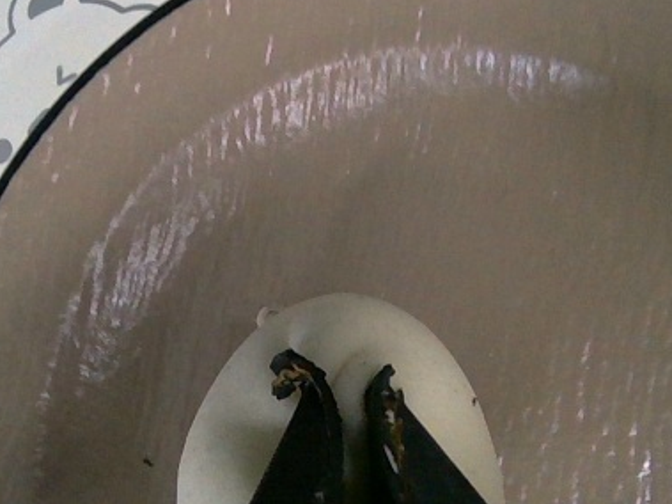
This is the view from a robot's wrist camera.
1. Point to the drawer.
Not found.
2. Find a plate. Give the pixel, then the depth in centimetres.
(564, 178), 15.2 centimeters
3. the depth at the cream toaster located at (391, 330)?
No cream toaster in this image.
